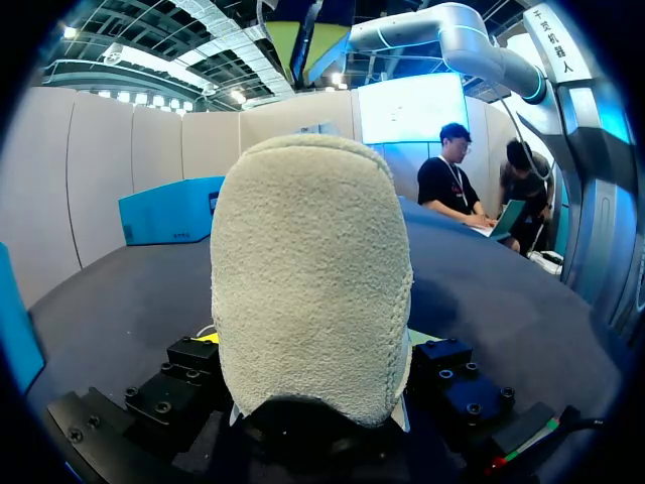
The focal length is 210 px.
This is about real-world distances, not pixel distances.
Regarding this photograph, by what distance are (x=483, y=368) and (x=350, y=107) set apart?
245.3 centimetres

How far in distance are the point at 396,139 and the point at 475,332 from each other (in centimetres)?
193.6

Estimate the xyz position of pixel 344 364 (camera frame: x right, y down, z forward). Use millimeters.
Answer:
(6, 30, 48)

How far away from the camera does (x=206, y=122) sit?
2.063 meters

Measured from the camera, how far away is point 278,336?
48mm

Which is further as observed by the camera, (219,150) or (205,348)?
(219,150)

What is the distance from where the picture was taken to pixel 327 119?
2080mm

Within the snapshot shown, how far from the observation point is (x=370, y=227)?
52 millimetres

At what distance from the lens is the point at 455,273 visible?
0.232 m

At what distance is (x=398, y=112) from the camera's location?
155.0 centimetres

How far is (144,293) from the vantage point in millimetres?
206

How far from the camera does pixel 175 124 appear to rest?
5.760ft

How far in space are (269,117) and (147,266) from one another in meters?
2.612

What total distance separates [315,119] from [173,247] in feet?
7.442

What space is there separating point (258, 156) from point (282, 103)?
2.775 meters

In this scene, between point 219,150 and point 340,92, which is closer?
point 340,92

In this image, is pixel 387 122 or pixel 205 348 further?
pixel 387 122

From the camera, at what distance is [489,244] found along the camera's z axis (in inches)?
12.51

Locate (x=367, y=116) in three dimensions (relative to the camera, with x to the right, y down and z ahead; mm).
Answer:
(460, -1280, 1777)

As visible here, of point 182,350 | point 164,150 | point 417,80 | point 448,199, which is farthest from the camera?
point 164,150

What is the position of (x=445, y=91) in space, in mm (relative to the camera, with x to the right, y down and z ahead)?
(1036, -1285, 1175)

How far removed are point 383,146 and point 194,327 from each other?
7.307ft

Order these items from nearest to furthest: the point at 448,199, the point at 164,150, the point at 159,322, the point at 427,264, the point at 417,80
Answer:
the point at 159,322
the point at 427,264
the point at 448,199
the point at 417,80
the point at 164,150
